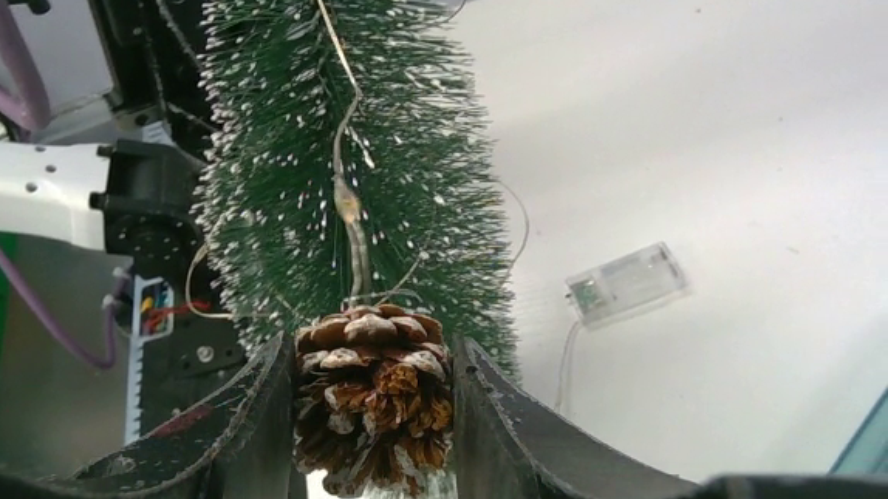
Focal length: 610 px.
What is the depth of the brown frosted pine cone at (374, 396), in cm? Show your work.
Physical size ≈ 4.0 cm
Edge pixels: (374, 308), (374, 487)
Size in pixels = 487 - 308 = 179 px
Depth = focal length · physical size / size in pixels = 610 · 4.0 / 179 = 13.6 cm
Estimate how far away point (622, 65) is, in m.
0.543
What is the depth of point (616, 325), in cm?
43.9
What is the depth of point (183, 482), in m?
0.066
